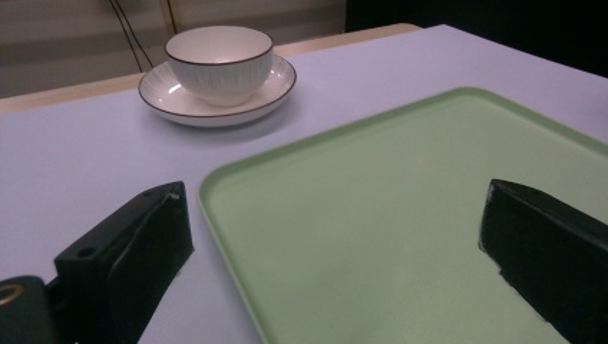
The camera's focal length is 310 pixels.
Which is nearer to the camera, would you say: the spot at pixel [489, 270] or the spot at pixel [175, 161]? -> The spot at pixel [489, 270]
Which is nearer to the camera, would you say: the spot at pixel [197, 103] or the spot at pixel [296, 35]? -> The spot at pixel [197, 103]
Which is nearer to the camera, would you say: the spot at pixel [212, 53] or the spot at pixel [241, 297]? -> The spot at pixel [241, 297]
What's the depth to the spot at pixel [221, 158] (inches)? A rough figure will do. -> Around 12 inches
